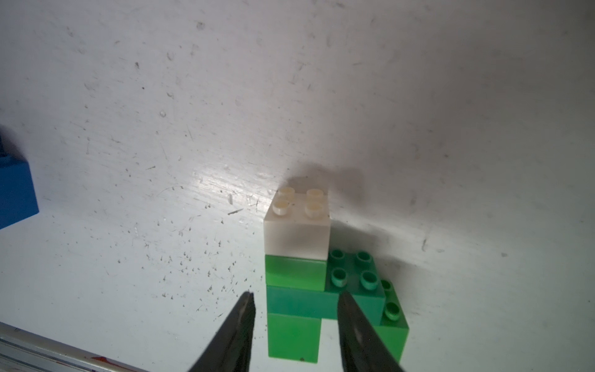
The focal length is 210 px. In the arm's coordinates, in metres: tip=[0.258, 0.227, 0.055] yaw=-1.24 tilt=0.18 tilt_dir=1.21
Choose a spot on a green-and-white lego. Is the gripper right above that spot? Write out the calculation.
Green-and-white lego: at (295, 273)
Where the gripper would land: (301, 278)
Offset right in the image ≈ -0.003 m
Offset up in the image ≈ 0.002 m
Image right, in the arm's axes = (cos(yaw), sin(yaw)) = (cos(-1.24), sin(-1.24)) = (0.325, -0.946)
Image up, in the arm's axes = (-sin(yaw), cos(yaw)) = (0.946, 0.325)
Move = offset right × image right + offset up × image up = -0.003 × (0.325, -0.946) + 0.002 × (0.946, 0.325) = (0.001, 0.003) m
Target = tip + move = (0.258, 0.227) + (0.001, 0.003) = (0.259, 0.230) m
Distance to move = √(0.001² + 0.003²) = 0.003 m
Lined up (within 0.02 m)? 0.003 < 0.02, so yes
